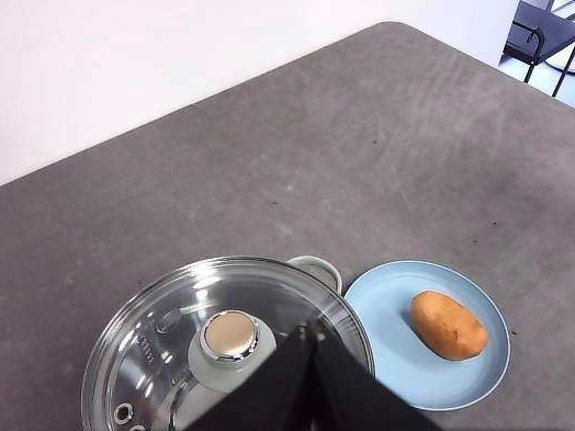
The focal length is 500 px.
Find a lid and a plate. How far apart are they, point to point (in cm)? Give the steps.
Lid: at (143, 394), depth ≈ 45.7 cm
Plate: at (432, 383), depth ≈ 56.9 cm
Gap in the image plane ≈ 29.3 cm
Depth gap = 56.9 − 45.7 = 11.2 cm
Total distance = √(gap in the image plane² + depth gap²) = √(29.3² + 11.2²) = 31.4 cm
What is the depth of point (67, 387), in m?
0.550
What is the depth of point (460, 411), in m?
0.552
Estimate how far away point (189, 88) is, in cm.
90.2
